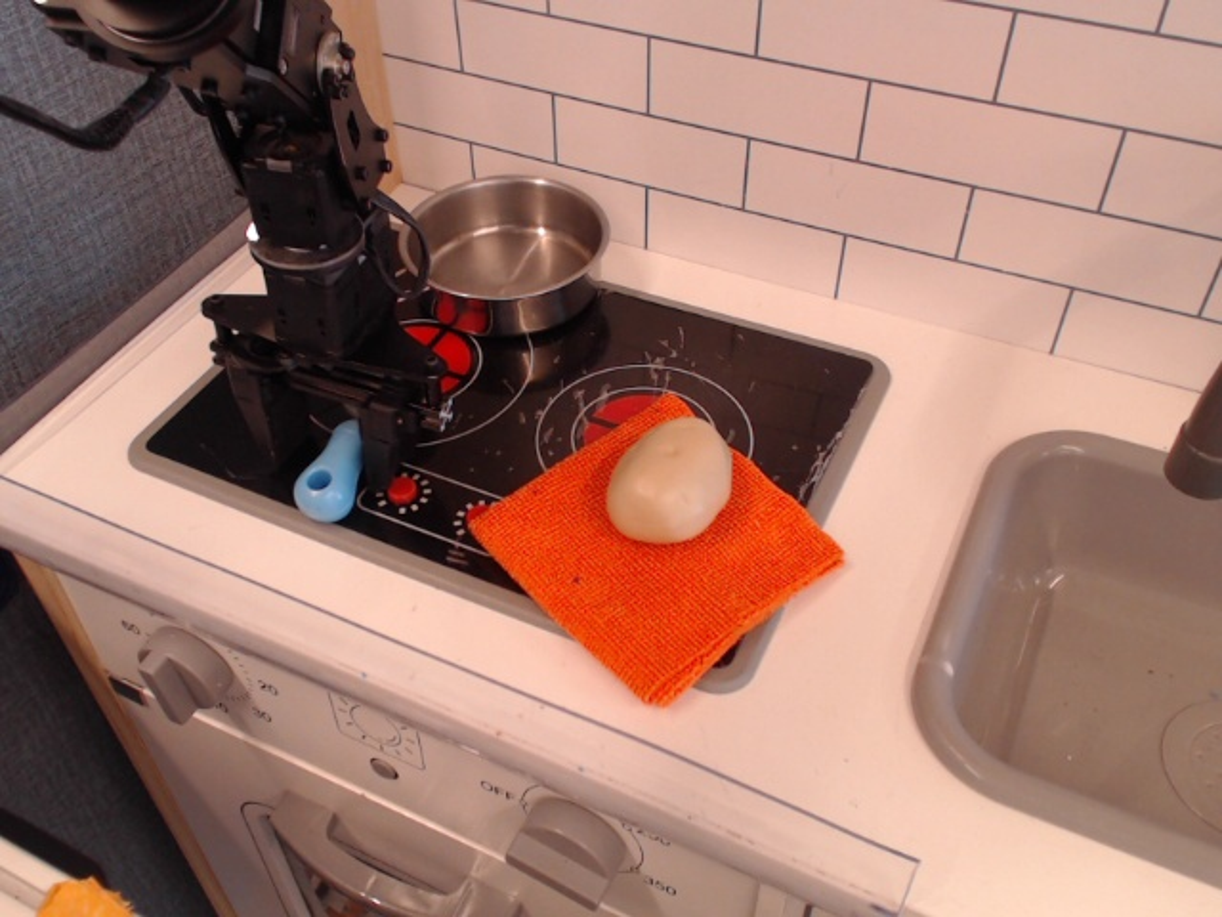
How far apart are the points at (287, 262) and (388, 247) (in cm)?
5.3
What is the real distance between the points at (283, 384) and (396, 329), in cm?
5.4
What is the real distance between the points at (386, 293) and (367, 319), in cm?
1.5
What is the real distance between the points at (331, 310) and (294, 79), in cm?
9.7
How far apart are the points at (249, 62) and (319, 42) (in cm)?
3.4
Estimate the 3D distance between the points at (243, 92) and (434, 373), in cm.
12.3
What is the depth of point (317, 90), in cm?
34.8
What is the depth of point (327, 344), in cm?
42.2
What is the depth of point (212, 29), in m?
0.28
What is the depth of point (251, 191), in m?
0.38
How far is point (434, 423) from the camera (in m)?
0.44
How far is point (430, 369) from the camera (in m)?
0.42
